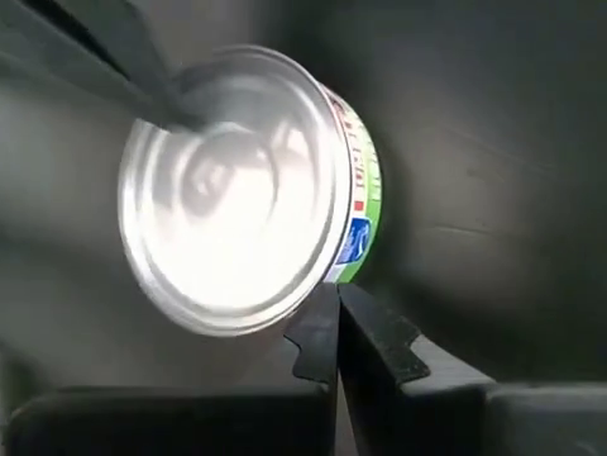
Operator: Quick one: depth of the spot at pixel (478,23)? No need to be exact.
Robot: 12 centimeters
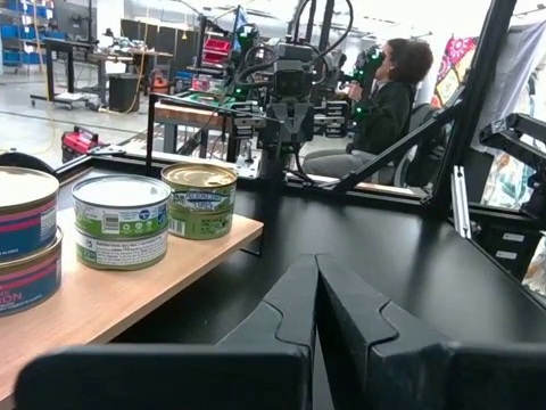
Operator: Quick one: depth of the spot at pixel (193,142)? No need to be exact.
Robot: 219 centimeters
